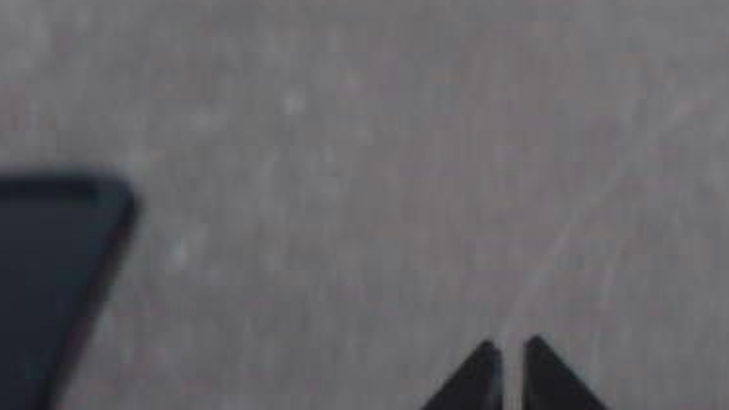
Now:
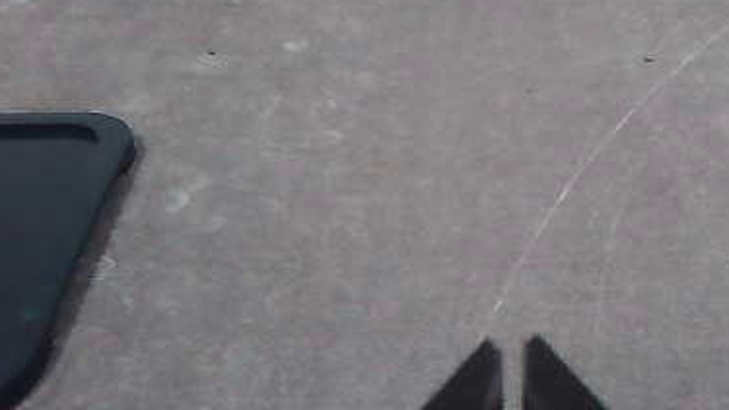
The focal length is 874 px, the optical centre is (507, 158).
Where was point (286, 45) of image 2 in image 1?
[285, 103]
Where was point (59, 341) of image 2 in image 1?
[57, 396]
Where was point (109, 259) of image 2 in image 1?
[109, 314]
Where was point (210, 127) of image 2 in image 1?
[210, 182]
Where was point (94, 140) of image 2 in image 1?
[94, 198]
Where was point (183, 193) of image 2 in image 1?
[182, 248]
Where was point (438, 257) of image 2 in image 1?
[434, 308]
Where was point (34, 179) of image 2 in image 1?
[35, 235]
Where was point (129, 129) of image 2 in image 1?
[128, 186]
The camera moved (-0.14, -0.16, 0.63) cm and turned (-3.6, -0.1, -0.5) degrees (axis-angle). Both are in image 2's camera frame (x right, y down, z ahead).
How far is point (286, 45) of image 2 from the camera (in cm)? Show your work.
Match in image 1: (285, 103)
Lens distortion: small
Corrected for the turn = (285, 103) rotated by (3.6, 0.1, 0.5) degrees = (286, 46)
Parallax in y = 46 − 45 = 1 px, too small to triangulate
Depth by eye ≈ 45.4 cm
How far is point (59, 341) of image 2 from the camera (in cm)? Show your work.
Match in image 1: (57, 396)
Lens distortion: small
Corrected for the turn = (57, 396) rotated by (3.6, 0.1, 0.5) degrees = (64, 334)
Parallax in y = 334 − 341 = -7 px, too small to triangulate
Depth by eye ≈ 27.6 cm
